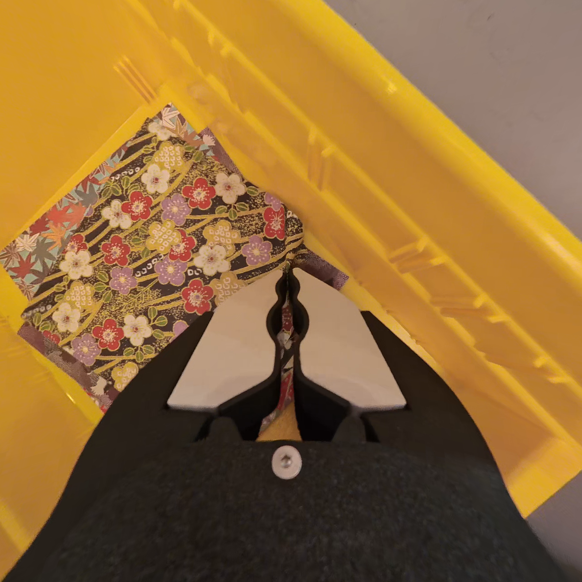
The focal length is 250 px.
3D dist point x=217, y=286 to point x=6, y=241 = 0.145 meters.
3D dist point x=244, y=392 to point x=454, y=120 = 0.187 meters.
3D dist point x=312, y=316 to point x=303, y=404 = 0.031 meters.
